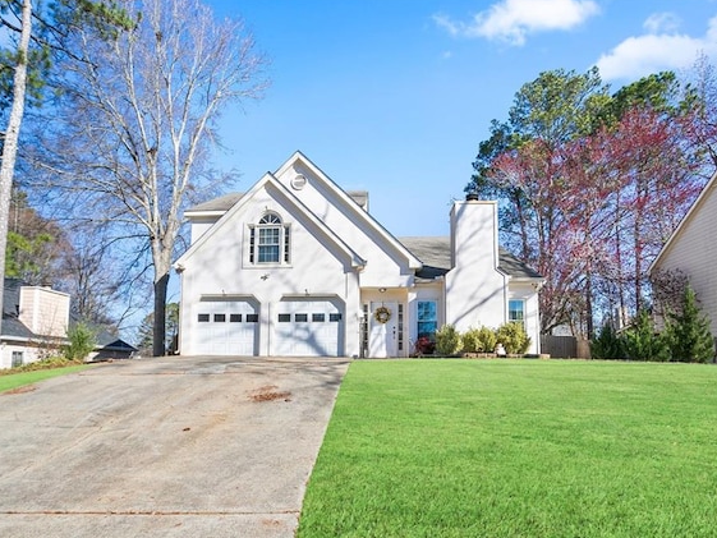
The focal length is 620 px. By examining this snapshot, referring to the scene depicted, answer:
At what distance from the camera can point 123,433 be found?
23.9 feet

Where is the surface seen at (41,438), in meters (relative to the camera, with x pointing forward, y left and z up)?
(7.34, 3.73, -2.00)

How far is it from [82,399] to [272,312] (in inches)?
398

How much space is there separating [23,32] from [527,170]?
2130 cm

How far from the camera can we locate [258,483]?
531 cm

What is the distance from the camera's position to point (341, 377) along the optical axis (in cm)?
1134

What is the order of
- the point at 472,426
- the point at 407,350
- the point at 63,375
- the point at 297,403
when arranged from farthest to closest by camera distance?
the point at 407,350
the point at 63,375
the point at 297,403
the point at 472,426

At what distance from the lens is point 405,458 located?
5592mm

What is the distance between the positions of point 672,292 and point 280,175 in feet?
48.4

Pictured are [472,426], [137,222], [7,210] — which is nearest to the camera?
[472,426]

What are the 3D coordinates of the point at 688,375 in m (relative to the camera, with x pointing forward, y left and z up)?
(11.62, -6.14, -1.98)

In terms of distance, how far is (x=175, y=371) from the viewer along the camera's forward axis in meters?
12.8

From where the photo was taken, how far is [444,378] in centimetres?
1093

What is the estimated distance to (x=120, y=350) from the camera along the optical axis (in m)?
30.9

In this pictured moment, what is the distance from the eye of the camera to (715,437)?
20.5 ft

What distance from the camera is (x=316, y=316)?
19547mm

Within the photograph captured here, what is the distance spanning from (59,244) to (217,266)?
16.1 m

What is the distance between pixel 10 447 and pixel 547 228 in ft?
86.5

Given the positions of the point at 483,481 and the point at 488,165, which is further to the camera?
the point at 488,165

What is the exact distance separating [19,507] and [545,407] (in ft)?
19.3

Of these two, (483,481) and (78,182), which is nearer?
(483,481)

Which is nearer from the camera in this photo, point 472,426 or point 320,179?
point 472,426

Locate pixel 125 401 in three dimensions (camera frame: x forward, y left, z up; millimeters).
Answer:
(9170, 3422, -1956)
